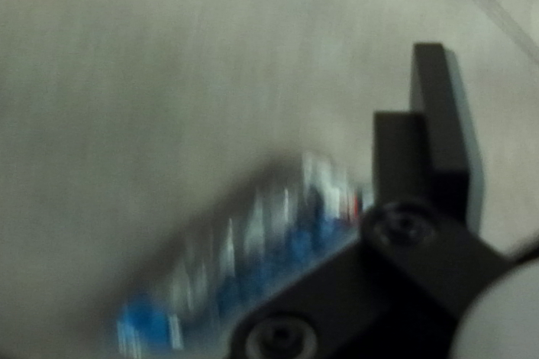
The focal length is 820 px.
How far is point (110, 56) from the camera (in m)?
0.308
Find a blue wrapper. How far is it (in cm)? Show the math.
Pixel: (236, 267)
Opposite edges: (118, 348), (346, 175)
Apparent span = sqrt((346 - 118)^2 + (348 - 175)^2) = 286 px
True span: about 13.1 cm
Depth = focal length * true span / apparent span = 820 * 13.1 / 286 = 37.6 cm
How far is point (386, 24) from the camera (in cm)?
31.0
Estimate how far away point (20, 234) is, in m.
0.359
